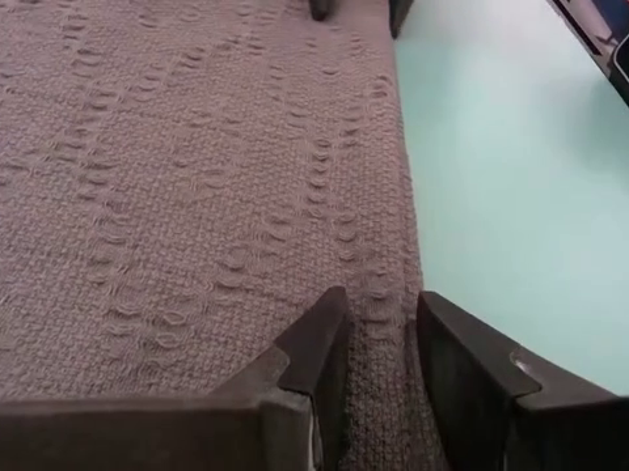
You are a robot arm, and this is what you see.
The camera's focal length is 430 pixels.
pointing line of jaws within 4 cm of the cloth at pixel (165, 187)
True or false? false
Along the gripper's axis, how far is the cloth at pixel (165, 187) ahead of the jaws (cm)? 2.6 cm more.
